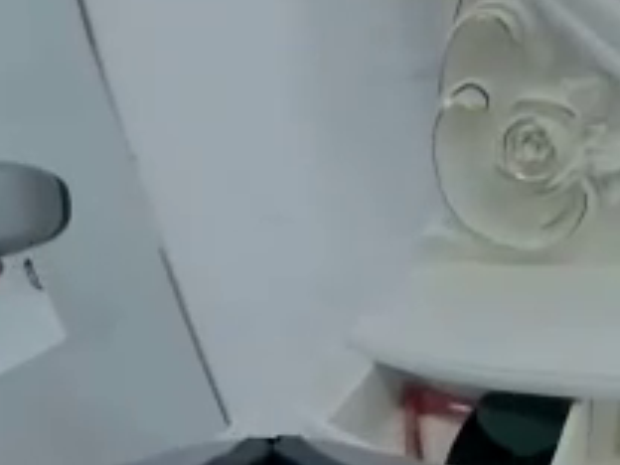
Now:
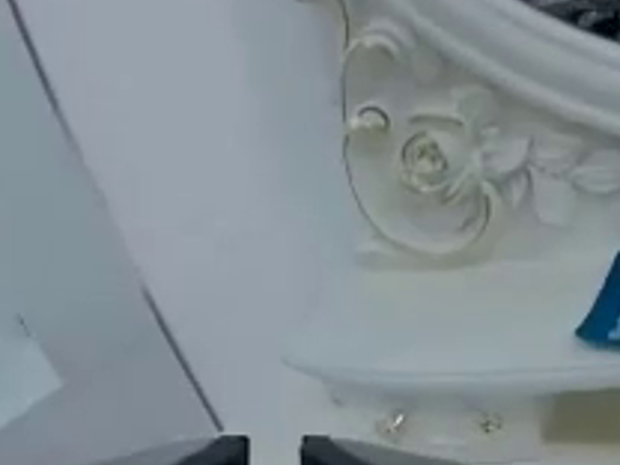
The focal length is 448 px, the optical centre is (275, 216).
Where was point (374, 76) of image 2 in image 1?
[478, 54]
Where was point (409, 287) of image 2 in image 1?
[483, 281]
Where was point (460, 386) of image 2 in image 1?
[560, 387]
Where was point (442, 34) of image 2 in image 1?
[568, 18]
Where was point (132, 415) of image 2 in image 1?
[136, 384]
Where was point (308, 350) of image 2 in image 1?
[376, 335]
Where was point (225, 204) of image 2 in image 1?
[272, 175]
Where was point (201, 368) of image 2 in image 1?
[212, 343]
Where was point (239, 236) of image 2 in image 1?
[283, 211]
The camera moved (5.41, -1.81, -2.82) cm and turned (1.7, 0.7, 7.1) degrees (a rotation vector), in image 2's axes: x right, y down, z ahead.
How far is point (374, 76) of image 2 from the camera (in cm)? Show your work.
In image 1: (478, 54)
Lens distortion: too large to triangulate
Depth ≈ 32.8 cm
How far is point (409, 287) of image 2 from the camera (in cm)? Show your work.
In image 1: (483, 281)
Lens distortion: too large to triangulate
Depth ≈ 36.3 cm
